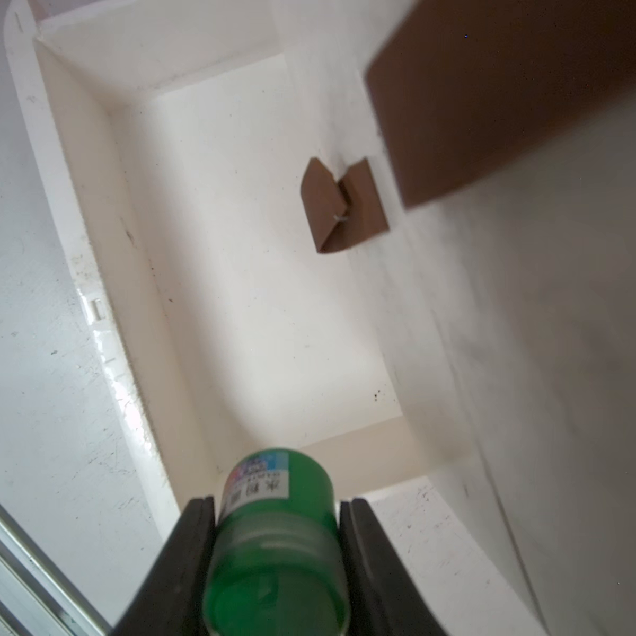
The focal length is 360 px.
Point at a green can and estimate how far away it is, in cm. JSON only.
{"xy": [277, 579], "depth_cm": 6.7}
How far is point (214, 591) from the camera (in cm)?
6.9
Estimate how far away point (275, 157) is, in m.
0.236
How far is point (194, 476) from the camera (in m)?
0.206
